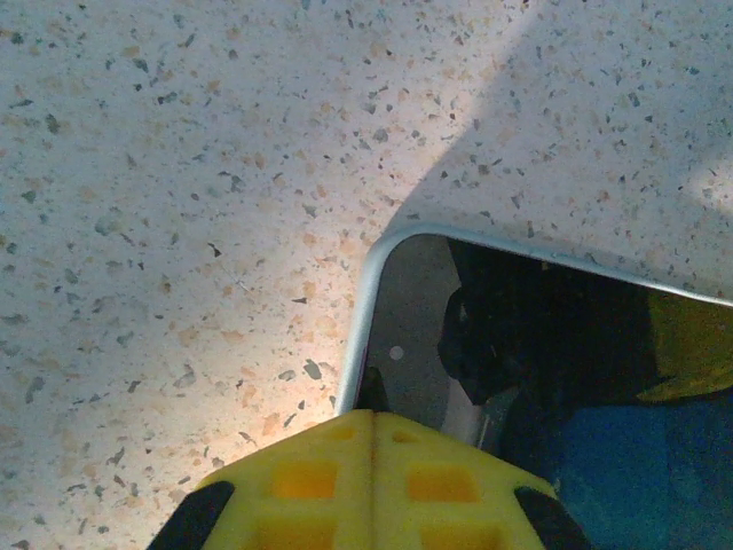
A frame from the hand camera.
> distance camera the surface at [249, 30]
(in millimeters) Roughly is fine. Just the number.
99
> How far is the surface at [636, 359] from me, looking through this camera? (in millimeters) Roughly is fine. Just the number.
128
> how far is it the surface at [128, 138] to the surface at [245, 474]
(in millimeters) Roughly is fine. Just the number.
71
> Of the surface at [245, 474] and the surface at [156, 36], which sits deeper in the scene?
surface at [156, 36]
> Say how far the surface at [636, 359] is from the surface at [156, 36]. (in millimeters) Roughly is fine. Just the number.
148
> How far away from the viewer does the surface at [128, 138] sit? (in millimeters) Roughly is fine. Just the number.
91
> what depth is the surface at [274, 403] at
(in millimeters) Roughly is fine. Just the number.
99
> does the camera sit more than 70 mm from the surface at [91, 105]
yep
